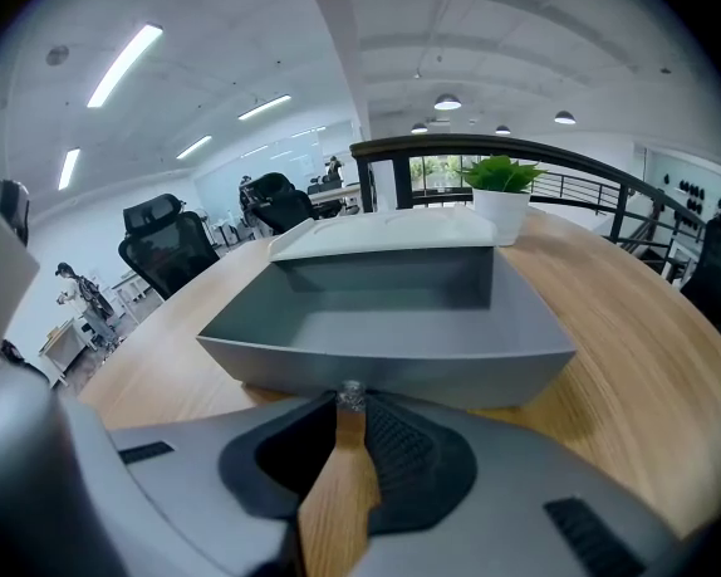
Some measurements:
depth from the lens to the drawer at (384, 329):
0.171 metres
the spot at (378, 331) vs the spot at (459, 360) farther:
the spot at (378, 331)
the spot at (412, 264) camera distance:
0.201 metres
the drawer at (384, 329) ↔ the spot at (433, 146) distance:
0.742 metres
